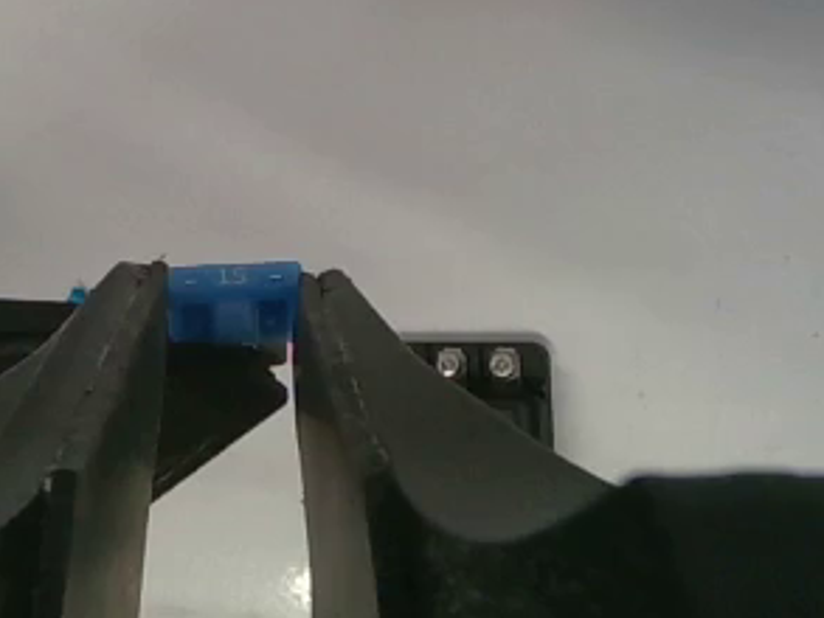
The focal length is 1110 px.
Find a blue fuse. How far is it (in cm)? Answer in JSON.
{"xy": [220, 304], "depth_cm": 14.9}
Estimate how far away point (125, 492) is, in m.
0.110
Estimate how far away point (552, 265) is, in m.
0.296
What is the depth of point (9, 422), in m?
0.090
